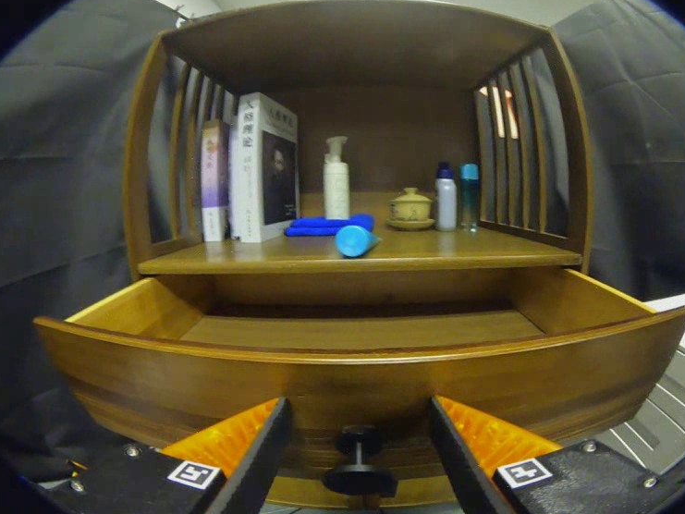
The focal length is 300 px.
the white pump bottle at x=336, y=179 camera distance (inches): 20.2
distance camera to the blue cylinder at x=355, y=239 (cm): 29.1
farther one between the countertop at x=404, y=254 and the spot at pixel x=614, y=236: spot at pixel x=614, y=236
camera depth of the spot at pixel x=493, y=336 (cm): 33.7
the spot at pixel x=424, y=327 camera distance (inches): 14.9
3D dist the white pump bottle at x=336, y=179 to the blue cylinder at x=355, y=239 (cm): 26.2
